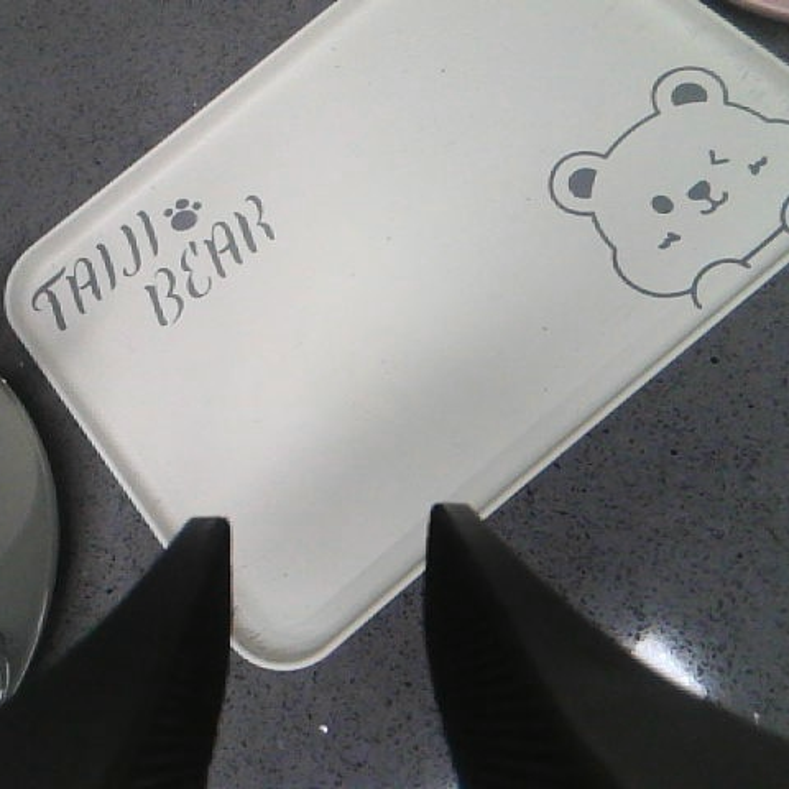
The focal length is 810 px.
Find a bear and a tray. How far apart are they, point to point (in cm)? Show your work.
Bear: pixel (694, 189), depth ≈ 39.5 cm
Tray: pixel (359, 299), depth ≈ 41.2 cm
Gap across the image ≈ 16.9 cm
Depth gap = 41.2 - 39.5 = 1.7 cm
Straight-line distance = √(gap across the image² + depth gap²) = √(16.9² + 1.7²) = 17.0 cm
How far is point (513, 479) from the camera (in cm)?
36.9
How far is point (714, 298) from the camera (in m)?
0.38
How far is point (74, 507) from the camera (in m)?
0.41
